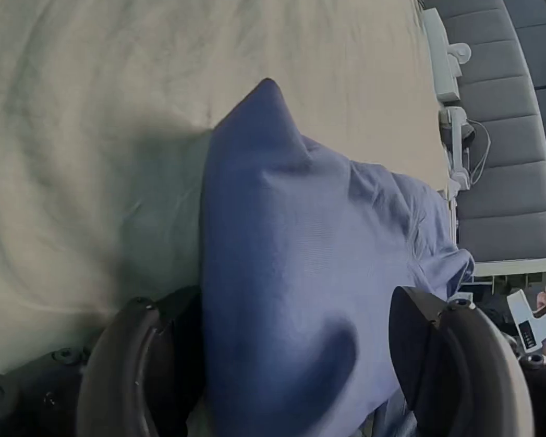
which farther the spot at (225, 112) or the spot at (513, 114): the spot at (513, 114)
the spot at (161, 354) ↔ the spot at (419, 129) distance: 51 cm
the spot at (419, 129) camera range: 45 cm
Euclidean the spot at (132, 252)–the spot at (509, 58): 122 cm
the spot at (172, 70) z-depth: 9 cm
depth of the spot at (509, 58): 71 cm
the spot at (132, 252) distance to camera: 8 cm
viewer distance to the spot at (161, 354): 8 cm
